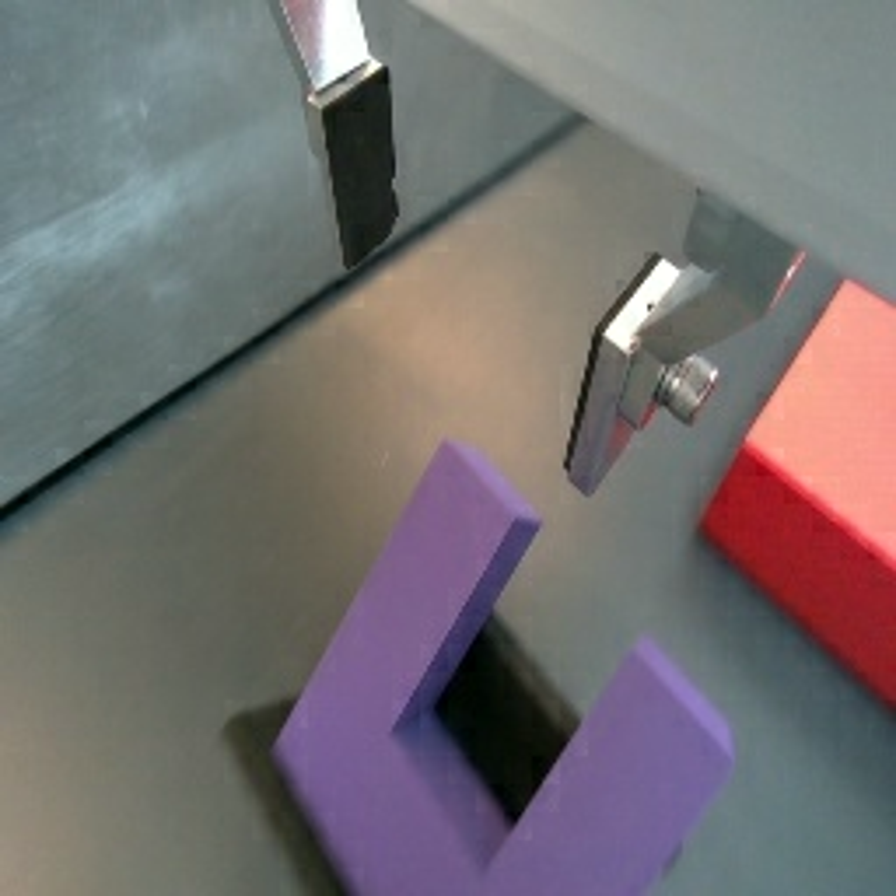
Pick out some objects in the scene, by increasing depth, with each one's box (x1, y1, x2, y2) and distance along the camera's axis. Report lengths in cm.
1. purple U-shaped block: [273, 444, 732, 896], 16.3 cm
2. red box: [704, 284, 896, 704], 21.8 cm

